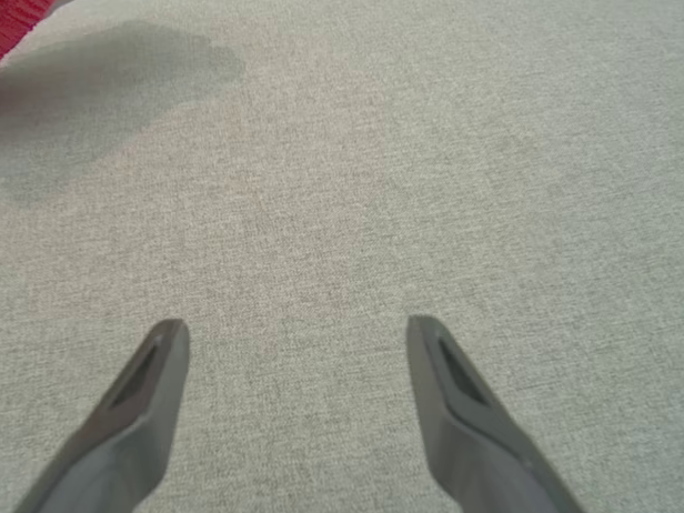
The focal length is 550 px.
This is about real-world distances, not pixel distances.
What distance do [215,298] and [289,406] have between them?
4.9cm

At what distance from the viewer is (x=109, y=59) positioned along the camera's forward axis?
31.1 cm

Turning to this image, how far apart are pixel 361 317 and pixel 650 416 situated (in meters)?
0.09

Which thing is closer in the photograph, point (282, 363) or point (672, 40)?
point (282, 363)

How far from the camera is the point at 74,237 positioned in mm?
210

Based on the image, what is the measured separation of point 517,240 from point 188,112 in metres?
0.16

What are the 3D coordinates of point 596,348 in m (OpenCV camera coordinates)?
(0.083, 0.031, 0.189)

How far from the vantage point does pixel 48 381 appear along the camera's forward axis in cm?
17.2

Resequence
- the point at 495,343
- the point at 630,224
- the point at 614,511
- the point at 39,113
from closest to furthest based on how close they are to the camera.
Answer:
the point at 614,511
the point at 495,343
the point at 630,224
the point at 39,113

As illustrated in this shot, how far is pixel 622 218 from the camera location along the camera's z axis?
0.22 metres

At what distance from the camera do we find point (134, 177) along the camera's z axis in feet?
0.77

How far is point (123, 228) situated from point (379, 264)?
0.10 metres

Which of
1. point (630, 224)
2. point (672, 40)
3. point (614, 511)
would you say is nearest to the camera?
point (614, 511)

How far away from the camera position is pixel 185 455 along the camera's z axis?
16.2 centimetres

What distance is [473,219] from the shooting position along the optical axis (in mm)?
221

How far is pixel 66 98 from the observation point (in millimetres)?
281

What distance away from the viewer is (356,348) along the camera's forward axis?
0.608ft

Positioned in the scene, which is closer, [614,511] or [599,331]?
[614,511]

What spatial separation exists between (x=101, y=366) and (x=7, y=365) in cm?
3.4

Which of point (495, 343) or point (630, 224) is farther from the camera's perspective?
point (630, 224)

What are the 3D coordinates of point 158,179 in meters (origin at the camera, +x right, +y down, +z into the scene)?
(-0.080, -0.034, 0.233)

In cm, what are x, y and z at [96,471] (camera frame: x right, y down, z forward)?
(-3.2, 2.8, 6.7)

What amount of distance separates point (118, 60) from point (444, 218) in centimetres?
21.5
